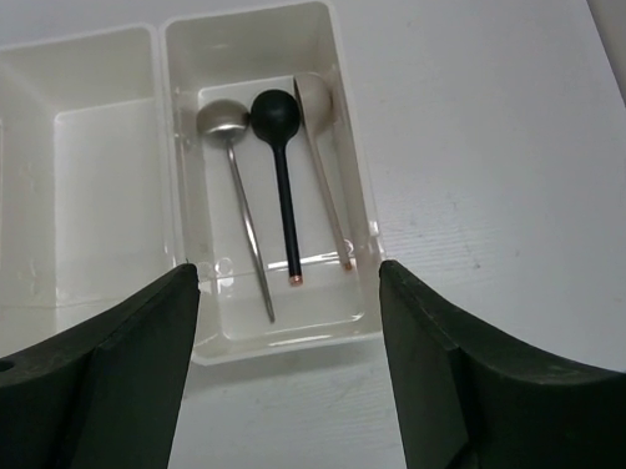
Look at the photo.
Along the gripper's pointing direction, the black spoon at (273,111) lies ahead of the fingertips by 0.262 m.
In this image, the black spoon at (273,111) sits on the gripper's left.
